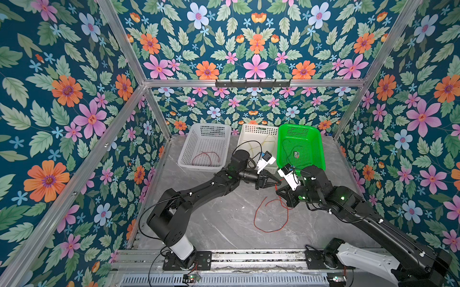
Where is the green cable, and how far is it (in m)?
(287, 155), 1.105 m
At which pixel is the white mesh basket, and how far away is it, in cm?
(206, 146), 115.6 cm
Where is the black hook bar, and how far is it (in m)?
(231, 84), 0.934 m
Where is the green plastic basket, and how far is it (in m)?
(301, 146), 1.158 m
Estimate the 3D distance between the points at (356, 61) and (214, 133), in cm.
88.3
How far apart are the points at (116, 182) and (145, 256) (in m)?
0.355
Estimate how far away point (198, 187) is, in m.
0.547
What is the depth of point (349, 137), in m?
1.113
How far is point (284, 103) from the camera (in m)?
1.069
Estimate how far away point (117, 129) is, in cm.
73.7
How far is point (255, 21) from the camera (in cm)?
73.4
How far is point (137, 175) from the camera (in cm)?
93.2
